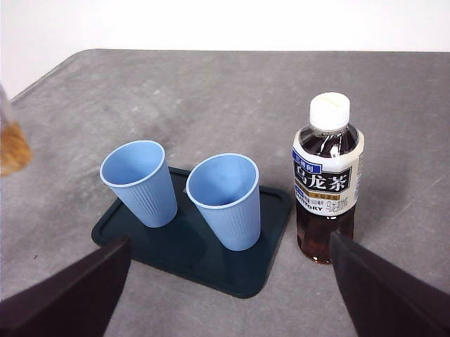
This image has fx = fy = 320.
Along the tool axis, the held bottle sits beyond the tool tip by 0.215 metres.
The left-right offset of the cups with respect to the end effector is 0.108 metres left.
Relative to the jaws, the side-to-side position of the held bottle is 0.230 metres left.
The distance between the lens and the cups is 0.374 metres.
